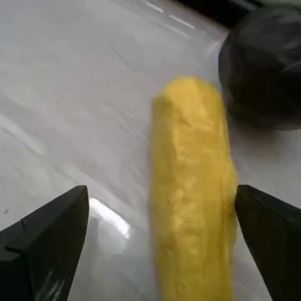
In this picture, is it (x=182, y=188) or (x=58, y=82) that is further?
(x=58, y=82)

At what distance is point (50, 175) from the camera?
147 millimetres

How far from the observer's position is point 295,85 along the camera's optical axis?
0.127 metres

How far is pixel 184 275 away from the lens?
3.93 inches

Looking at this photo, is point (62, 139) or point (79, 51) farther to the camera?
point (79, 51)

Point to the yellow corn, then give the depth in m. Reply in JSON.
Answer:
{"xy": [191, 181], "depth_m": 0.110}

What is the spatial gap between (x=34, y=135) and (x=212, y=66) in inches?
5.06

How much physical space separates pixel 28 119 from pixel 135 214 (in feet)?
0.285

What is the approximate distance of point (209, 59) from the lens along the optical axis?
7.71 inches

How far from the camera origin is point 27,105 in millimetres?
166

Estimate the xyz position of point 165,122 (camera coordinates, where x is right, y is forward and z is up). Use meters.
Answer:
(0.007, 0.123, 0.013)

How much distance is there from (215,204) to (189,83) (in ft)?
0.182

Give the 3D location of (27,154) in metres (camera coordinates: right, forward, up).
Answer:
(-0.071, 0.151, -0.002)

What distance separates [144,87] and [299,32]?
9.1cm

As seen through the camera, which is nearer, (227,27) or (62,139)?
(62,139)

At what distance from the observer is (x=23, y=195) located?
140 mm

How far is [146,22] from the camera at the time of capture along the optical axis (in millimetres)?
210

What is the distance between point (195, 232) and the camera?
0.341 ft
